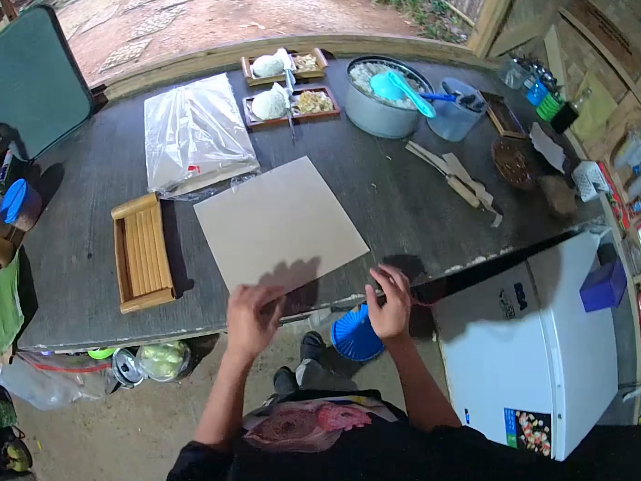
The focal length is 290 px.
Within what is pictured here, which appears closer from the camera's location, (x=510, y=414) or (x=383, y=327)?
(x=383, y=327)

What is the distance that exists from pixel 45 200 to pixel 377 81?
988 millimetres

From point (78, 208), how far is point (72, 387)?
42.04 inches

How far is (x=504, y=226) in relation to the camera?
0.670 metres

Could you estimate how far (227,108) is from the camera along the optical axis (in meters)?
0.677

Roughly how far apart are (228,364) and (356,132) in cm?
61.5

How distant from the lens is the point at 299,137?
67.9 cm

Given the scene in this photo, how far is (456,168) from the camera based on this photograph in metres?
0.691

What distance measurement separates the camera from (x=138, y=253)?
0.524 metres

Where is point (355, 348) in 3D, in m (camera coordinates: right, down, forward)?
(0.157, 0.463, 1.165)

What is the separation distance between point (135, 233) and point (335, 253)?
442mm

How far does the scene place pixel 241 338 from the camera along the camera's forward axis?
409 mm

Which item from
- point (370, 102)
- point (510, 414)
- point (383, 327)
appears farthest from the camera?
point (510, 414)

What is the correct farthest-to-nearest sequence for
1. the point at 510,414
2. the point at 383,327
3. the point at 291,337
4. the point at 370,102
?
the point at 291,337
the point at 510,414
the point at 370,102
the point at 383,327

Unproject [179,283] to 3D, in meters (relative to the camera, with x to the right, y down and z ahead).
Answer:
(-0.281, 0.086, 0.517)

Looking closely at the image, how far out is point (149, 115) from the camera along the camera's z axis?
65.4 cm

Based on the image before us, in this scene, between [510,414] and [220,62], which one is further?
[510,414]

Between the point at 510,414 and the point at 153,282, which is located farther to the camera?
the point at 510,414

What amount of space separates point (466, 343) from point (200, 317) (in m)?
1.259

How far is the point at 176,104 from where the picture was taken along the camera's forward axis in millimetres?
670

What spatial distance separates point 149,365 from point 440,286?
132.9 cm

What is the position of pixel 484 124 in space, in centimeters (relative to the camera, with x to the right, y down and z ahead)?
(56.1, -39.3, 79.1)

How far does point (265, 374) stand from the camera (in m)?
1.337
